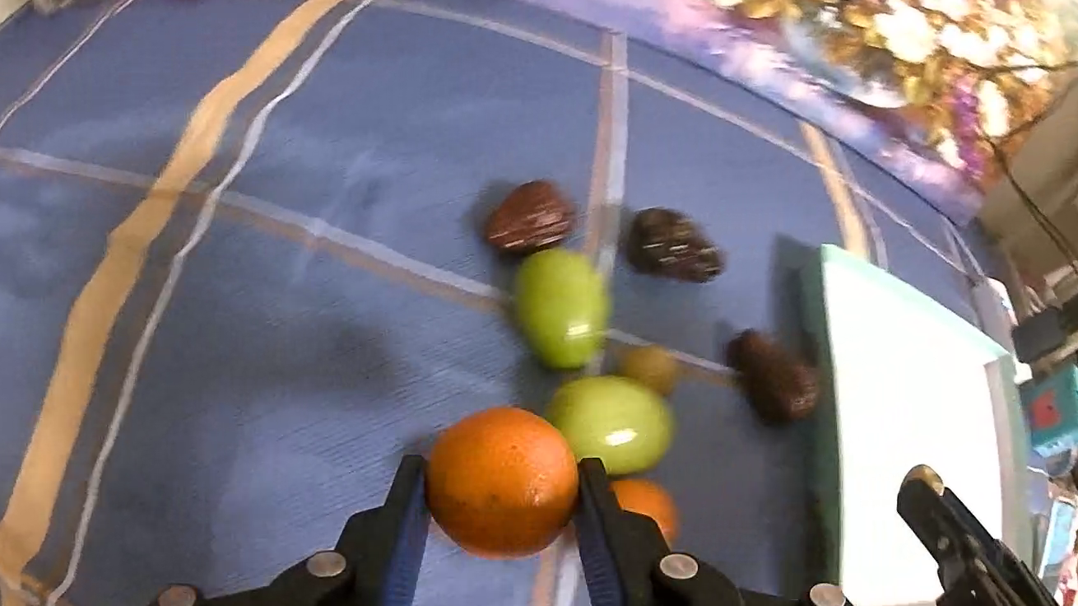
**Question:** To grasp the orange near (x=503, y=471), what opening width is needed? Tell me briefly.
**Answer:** The orange near (x=503, y=471): about 33 mm.

